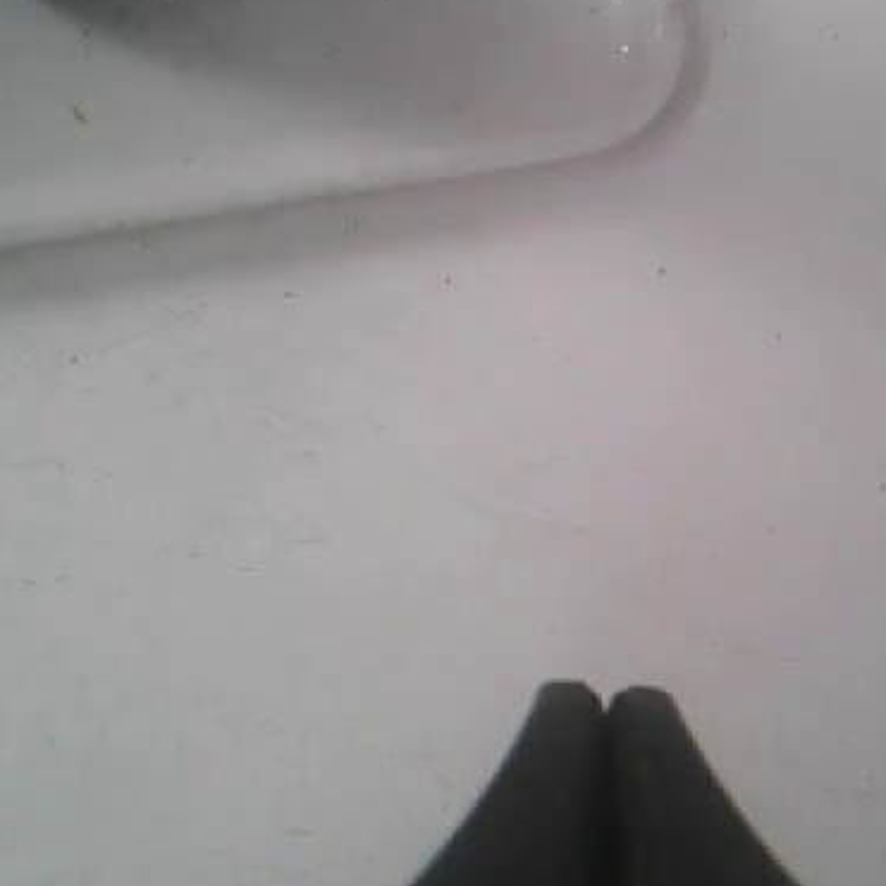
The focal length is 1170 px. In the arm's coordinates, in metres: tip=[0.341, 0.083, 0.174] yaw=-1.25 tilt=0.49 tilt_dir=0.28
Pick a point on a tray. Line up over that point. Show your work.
Tray: at (323, 91)
Going straight down, the gripper lands at: (569, 691)
Gap right in the image: about -0.068 m
Gap up in the image: about 0.154 m
Image right, in the arm's axes = (cos(yaw), sin(yaw)) = (cos(-1.25), sin(-1.25)) = (0.315, -0.949)
Image up, in the arm's axes = (-sin(yaw), cos(yaw)) = (0.949, 0.315)
Move = gap right * image right + gap up * image up = -0.068 * (0.315, -0.949) + 0.154 * (0.949, 0.315) = (0.125, 0.113) m
Goal = tip + move = (0.341, 0.083) + (0.125, 0.113) = (0.466, 0.196) m
Length of the move = sqrt(0.125^2 + 0.113^2) = 0.169 m
Lined up already (within 0.02 m)? 0.169 >= 0.02, so no
